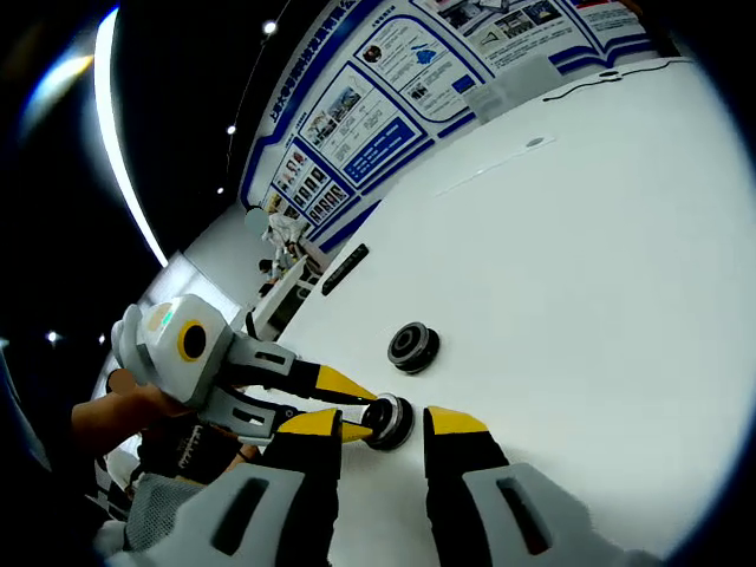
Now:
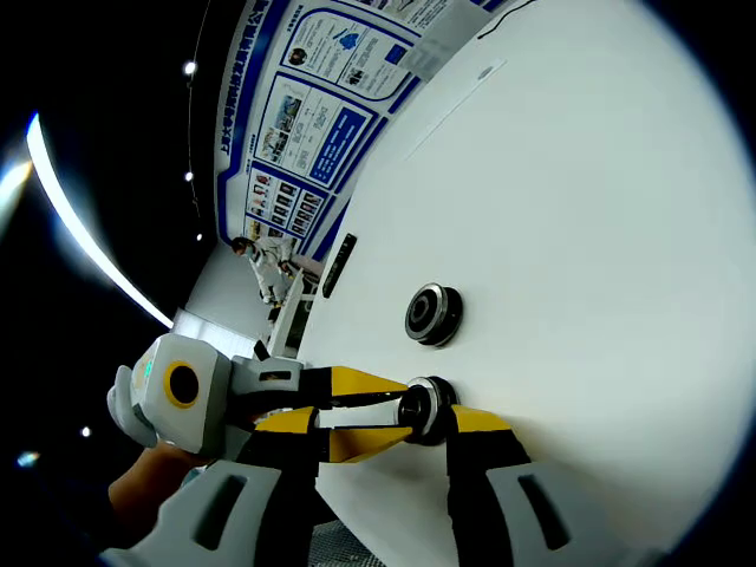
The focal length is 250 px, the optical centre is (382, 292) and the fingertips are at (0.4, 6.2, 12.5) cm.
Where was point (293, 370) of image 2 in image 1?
[287, 357]
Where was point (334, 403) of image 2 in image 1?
[313, 395]
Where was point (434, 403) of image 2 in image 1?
[394, 417]
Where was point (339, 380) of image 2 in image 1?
[324, 377]
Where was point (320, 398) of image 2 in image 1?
[304, 387]
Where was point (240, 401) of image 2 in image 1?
[232, 368]
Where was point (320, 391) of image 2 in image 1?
[306, 381]
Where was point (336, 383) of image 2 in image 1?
[321, 378]
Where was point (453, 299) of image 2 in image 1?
[432, 340]
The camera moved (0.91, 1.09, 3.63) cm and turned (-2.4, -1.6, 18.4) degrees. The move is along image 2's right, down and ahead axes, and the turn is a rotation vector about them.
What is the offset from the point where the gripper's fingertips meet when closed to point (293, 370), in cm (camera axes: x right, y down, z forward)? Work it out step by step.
In image 1: (287, 357)
Lens distortion: too large to triangulate
Depth by eye ~ 15.4 cm
Right of the camera ~ -6.0 cm
Down from the camera ~ 5.2 cm
From the fingertips = (right, down, depth) - fingertips = (-6.0, 5.2, 15.4) - (0.4, 6.2, 12.5) = (-6.4, -1.0, 2.9) cm
Would closing now pinch that exact spot? no
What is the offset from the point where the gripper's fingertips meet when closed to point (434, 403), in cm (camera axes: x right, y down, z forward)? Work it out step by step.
In image 1: (394, 417)
Lens distortion: too large to triangulate
Depth by eye ~ 12.5 cm
Right of the camera ~ 2.8 cm
Down from the camera ~ 6.1 cm
From the fingertips = (right, down, depth) - fingertips = (2.8, 6.1, 12.5) - (0.4, 6.2, 12.5) = (2.4, -0.1, 0.0) cm
Would closing now pinch that exact spot? maybe
